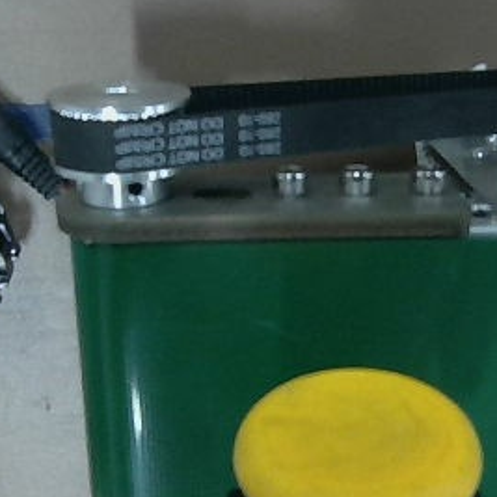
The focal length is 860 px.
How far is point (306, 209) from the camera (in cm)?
17.2
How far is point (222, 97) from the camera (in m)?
0.174
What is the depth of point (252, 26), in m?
0.225
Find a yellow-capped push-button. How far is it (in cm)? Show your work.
Location: (350, 456)
Edges: (233, 456), (481, 456)
Size in the image = 481 - 233 = 248 px
Actual size ~ 4.0 cm
Depth = focal length * actual size / size in the image = 860 * 4.0 / 248 = 13.9 cm
